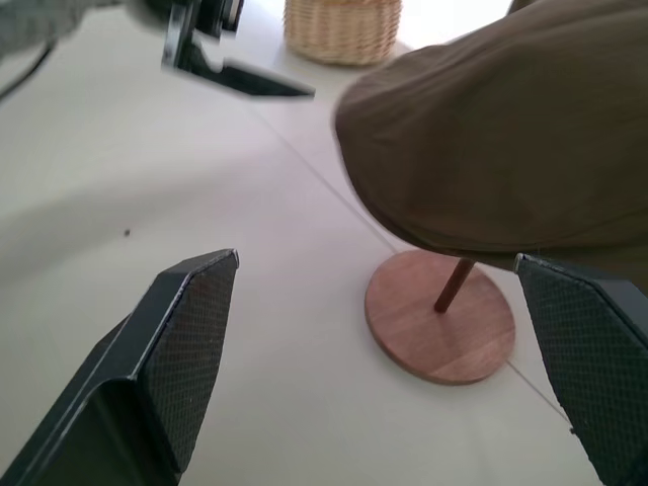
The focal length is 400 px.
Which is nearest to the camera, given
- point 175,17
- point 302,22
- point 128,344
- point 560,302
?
point 128,344

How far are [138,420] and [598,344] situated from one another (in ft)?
0.259

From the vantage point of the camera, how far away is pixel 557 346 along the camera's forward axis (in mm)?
85

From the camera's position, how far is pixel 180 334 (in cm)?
6.8

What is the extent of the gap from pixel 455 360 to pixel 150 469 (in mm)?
308

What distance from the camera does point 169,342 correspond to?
65 mm

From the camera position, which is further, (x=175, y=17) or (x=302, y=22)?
(x=302, y=22)

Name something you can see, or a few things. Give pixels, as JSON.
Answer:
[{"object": "cap", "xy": [505, 131]}]

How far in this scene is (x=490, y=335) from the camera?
35.1 centimetres

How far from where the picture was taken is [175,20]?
10.06 inches

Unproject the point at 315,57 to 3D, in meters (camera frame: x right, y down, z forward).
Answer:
(-0.009, -0.305, 0.649)

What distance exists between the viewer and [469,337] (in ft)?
1.134

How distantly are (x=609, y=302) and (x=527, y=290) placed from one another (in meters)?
0.030

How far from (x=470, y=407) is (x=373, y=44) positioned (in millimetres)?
580

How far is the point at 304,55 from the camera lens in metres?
0.665

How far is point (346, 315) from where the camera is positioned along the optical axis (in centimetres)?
36.0

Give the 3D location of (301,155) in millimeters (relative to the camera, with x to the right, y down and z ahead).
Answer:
(-25, -111, 500)

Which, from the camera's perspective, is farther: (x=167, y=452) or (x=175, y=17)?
(x=175, y=17)
